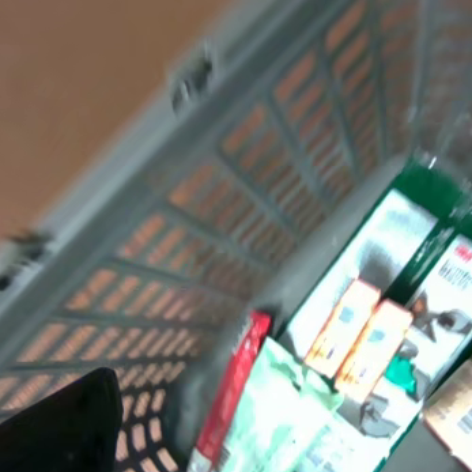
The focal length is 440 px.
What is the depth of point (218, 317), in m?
0.369
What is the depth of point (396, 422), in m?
0.358
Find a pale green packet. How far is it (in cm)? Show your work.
Pixel: (289, 401)
Endpoints: (238, 403), (304, 450)
Size in the image = sqrt((304 - 238)**2 + (450 - 403)**2) = 81 px
Actual size ~ 6.5 cm
Depth = focal length * actual size / size in the image = 440 * 6.5 / 81 = 35.3 cm
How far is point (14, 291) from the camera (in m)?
0.179
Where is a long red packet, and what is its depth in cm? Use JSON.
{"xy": [207, 452], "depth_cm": 36.0}
